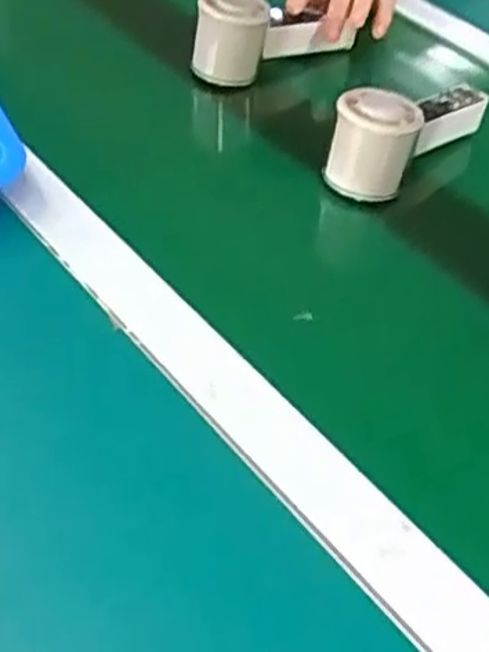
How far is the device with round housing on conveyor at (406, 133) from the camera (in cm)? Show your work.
Opposite edges: (334, 126), (480, 125)
Real size ≈ 10.3 cm
Size in the image = √((480 − 334)² + (126 − 125)²) = 146 px
Focal length ≈ 870 px
Depth = focal length × real size / size in the image = 870 × 10.3 / 146 = 61.4 cm
